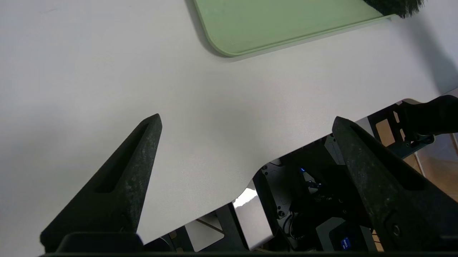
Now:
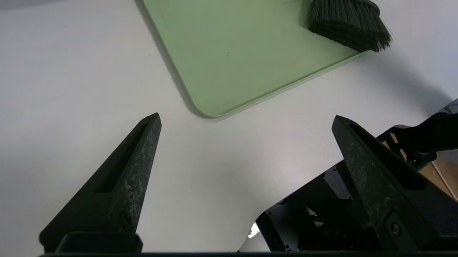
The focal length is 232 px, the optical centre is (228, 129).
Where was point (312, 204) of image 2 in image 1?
[312, 168]
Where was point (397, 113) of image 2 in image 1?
[410, 87]
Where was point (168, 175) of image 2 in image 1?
[172, 109]
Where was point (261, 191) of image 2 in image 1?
[267, 141]
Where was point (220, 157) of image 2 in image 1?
[229, 100]
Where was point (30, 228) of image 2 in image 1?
[14, 143]
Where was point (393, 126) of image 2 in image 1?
[402, 100]
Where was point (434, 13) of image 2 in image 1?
out of view
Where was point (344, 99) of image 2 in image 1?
[361, 62]
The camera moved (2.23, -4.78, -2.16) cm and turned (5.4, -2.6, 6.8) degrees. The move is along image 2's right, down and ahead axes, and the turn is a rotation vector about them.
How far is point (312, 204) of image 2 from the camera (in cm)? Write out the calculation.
Match in image 1: (312, 168)
Lens distortion: small
Corrected for the turn = (312, 168) rotated by (-5.4, 2.6, -6.8) degrees = (331, 180)
Shift in y = 180 − 204 = -24 px
Pixels from centre = 180 − 129 = 51 px
Depth = (focal length × move down − pixels from centre × move ahead) / shift = (232 × (-4.78) − 51 × (-2.16)) / (-24) = (-1108.96 − (-110.16)) / (-24) = -998.8 / (-24) = 41.6 cm
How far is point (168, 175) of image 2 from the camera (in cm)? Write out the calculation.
Match in image 1: (172, 109)
Lens distortion: small
Corrected for the turn = (172, 109) rotated by (-5.4, 2.6, -6.8) degrees = (182, 137)
Shift in y = 137 − 175 = -38 px
Pixels from centre = 137 − 129 = 8 px
Depth = (focal length × move down − pixels from centre × move ahead) / shift = (232 × (-4.78) − 8 × (-2.16)) / (-38) = (-1108.96 − (-17.28)) / (-38) = -1091.68 / (-38) = 28.7 cm
